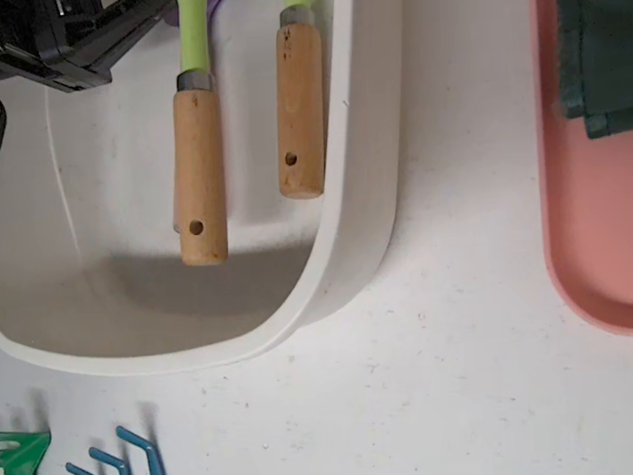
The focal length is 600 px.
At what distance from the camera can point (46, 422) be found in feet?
1.523

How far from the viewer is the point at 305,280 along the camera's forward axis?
0.221 metres

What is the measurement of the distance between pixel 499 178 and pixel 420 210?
40 mm

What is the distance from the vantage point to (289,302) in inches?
8.82

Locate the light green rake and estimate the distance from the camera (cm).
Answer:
(201, 166), 31.6 cm

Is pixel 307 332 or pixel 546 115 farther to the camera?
pixel 307 332

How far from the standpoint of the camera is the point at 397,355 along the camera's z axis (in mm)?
284

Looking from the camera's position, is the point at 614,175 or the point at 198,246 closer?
the point at 614,175

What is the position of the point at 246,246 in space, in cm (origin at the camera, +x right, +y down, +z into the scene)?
(-3.8, 0.6, 35.0)

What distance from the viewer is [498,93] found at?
10.61 inches

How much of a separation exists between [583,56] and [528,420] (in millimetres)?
135

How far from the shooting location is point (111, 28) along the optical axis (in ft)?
0.971

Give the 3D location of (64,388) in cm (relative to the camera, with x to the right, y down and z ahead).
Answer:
(-18.4, 10.6, 45.4)

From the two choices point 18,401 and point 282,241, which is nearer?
point 282,241

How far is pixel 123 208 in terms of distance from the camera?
0.426m

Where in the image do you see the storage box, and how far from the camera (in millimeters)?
(369, 135), 242 millimeters

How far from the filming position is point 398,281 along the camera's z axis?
289mm

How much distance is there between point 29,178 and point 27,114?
40mm

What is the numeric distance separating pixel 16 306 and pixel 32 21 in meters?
0.165
